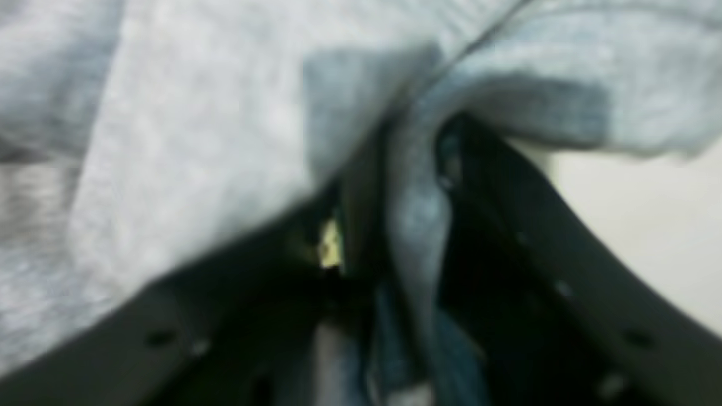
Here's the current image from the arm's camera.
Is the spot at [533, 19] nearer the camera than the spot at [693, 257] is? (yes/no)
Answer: yes
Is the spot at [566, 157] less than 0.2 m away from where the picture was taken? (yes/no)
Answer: yes
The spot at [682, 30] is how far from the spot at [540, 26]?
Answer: roughly 0.028 m
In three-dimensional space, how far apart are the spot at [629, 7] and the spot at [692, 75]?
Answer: roughly 0.019 m
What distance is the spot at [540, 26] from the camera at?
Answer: roughly 0.103 m
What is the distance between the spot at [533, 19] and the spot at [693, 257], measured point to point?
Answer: roughly 0.073 m
